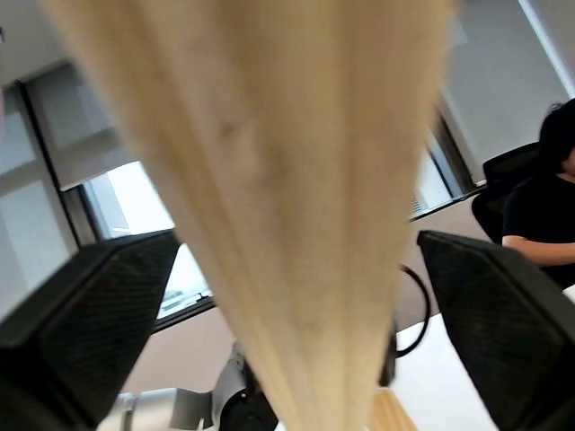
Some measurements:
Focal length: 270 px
Would you say the point at 259,144 lies more than 0.018 m from where the camera is? Reply YES or NO. YES
How far does the camera sit from the point at 466,240 (metres)? Digits only. 0.078
If you measured from the camera, how much farther would the point at 481,384 be than the point at 275,108 (metres)? Digits only. 0.026
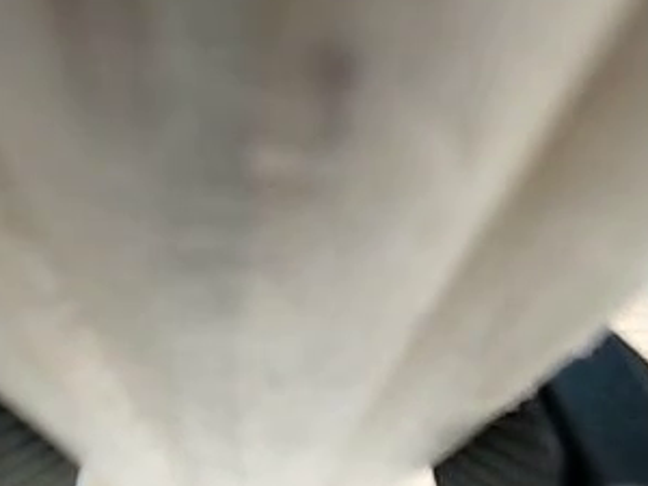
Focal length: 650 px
Would you say the point at 37,61 lies more than 0.02 m from where the camera is? Reply YES or NO. YES
How far does the camera sit from the point at 592,85 (metres)? Digits only. 0.047
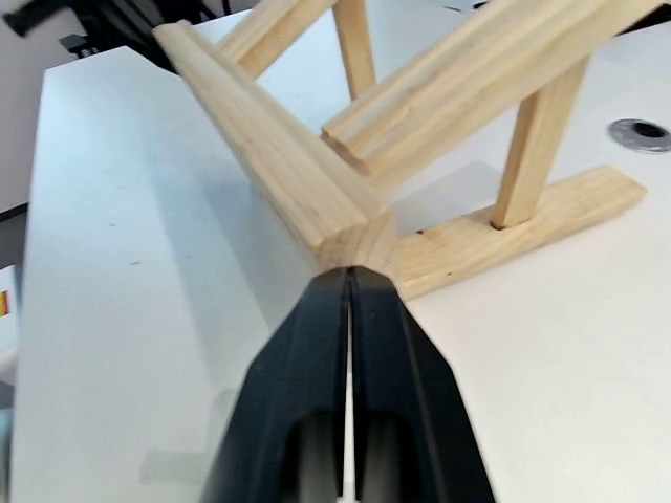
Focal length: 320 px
Would you say the point at 201,194 lies more than 0.65 m from where the camera is? Reply YES or NO. NO
How far does the camera sit from the point at 195,169 (metres)? Digits only. 0.341
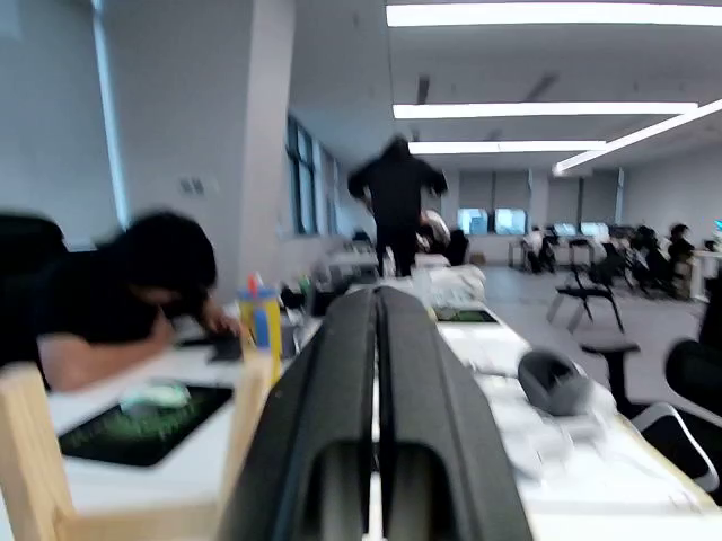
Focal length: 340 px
Would you say the point at 547,397 lies more than 0.4 m from where the camera is? Reply YES or NO. YES
How far does the camera sit from the point at 626,429 (metres)? Digits only. 0.578
